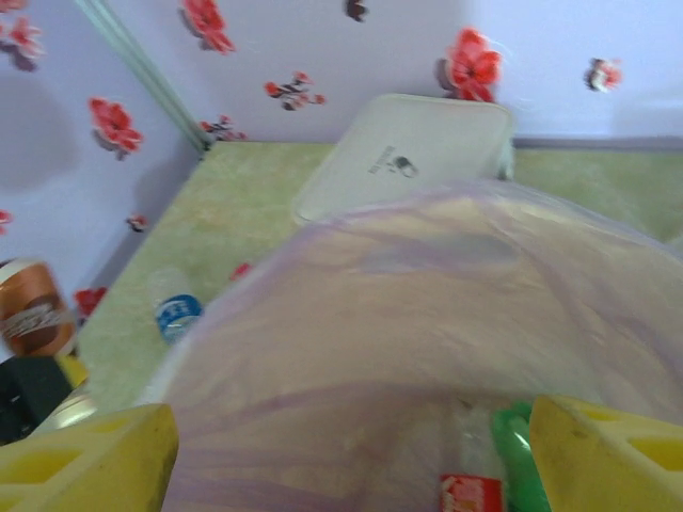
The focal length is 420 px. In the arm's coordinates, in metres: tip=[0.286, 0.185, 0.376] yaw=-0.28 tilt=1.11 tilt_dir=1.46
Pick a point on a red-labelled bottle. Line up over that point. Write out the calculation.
Red-labelled bottle: pixel (471, 495)
Going straight down, the gripper lands: below the image
Gap right in the image ≈ -0.005 m
Gap up in the image ≈ 0.020 m
Image right, in the arm's axes = (cos(yaw), sin(yaw)) = (cos(-0.28), sin(-0.28)) = (0.961, -0.276)
Image up, in the arm's axes = (-sin(yaw), cos(yaw)) = (0.276, 0.961)
Move = gap right · image right + gap up · image up = -0.005 · (0.961, -0.276) + 0.020 · (0.276, 0.961) = (0.001, 0.021) m
New position = tip + move = (0.286, 0.185) + (0.001, 0.021) = (0.287, 0.206) m
Distance to move = √(0.001² + 0.021²) = 0.021 m
Lined up before moving (within 0.02 m)? 0.021 ≥ 0.02, so no
